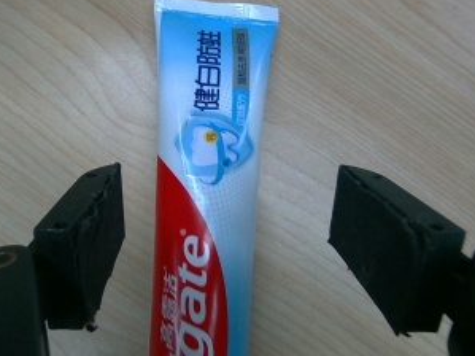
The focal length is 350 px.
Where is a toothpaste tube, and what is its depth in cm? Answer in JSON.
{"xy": [216, 37], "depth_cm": 15.4}
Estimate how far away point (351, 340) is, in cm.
15.3
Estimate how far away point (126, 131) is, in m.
0.16
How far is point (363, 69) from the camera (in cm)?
16.7
